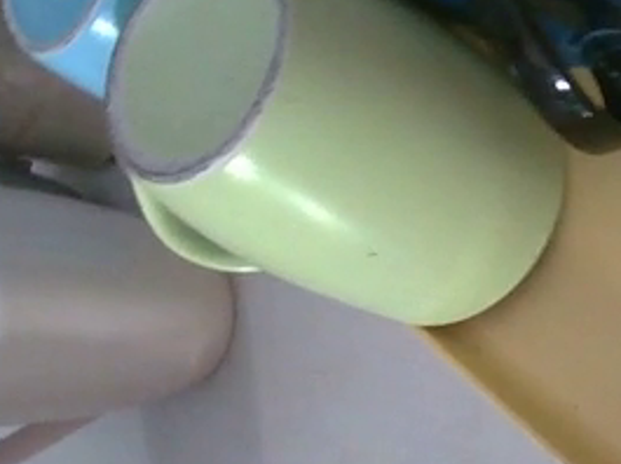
After img = np.flipud(img), which side of the green mug seen at column 308, row 134 is the white mug seen at column 38, row 310 on, left or right?
Left
In a photo editor, should I drag the green mug seen at column 308, row 134 left or right to bring it horizontally closer to the white mug seen at column 38, row 310?
Left
Suppose the photo is turned upside down. Does the white mug seen at column 38, row 310 end up nearer the top than the green mug seen at column 308, row 134?
Yes
